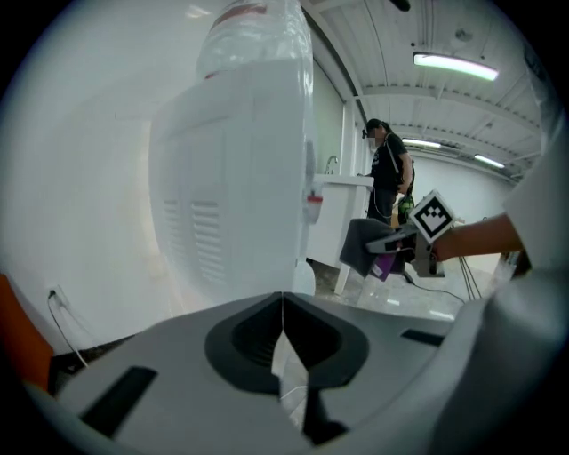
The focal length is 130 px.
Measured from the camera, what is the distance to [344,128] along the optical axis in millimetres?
2082

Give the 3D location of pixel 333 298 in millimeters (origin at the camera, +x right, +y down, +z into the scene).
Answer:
(332, 480, 812)

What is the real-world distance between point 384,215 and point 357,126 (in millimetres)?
2920

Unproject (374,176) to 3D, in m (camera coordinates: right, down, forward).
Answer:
(0.866, -0.488, 1.101)

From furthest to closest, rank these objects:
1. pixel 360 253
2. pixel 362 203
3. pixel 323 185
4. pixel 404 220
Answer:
1. pixel 404 220
2. pixel 323 185
3. pixel 362 203
4. pixel 360 253

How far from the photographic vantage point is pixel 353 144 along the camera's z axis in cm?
218.6

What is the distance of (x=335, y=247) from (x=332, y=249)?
0.076ft

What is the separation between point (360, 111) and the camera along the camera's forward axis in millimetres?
2246

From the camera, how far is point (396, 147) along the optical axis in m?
0.875

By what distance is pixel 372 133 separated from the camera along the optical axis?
3.421 feet

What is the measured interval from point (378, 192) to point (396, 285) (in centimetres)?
83.1

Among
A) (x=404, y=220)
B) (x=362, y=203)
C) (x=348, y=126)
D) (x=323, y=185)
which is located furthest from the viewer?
(x=348, y=126)

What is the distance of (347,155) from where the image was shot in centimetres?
221.4

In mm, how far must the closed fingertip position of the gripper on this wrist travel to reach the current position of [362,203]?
751

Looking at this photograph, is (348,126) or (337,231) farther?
(348,126)

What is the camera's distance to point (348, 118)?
1.990 metres

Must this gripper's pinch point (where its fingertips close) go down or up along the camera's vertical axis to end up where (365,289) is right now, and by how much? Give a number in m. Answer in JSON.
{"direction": "down", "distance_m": 0.421}

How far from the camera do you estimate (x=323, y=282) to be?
97.2cm

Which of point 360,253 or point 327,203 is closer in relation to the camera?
point 360,253

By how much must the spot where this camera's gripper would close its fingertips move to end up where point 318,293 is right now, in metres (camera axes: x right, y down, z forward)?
(0.228, 0.408, 0.745)

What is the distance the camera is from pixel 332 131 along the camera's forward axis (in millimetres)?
1716

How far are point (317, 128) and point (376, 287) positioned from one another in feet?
5.737

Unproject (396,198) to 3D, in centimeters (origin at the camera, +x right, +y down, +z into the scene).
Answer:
(106.8, -27.3, 105.3)

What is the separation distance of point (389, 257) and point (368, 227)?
0.081 metres

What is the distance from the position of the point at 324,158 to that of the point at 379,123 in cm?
79.2

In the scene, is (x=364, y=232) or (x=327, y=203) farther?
(x=327, y=203)
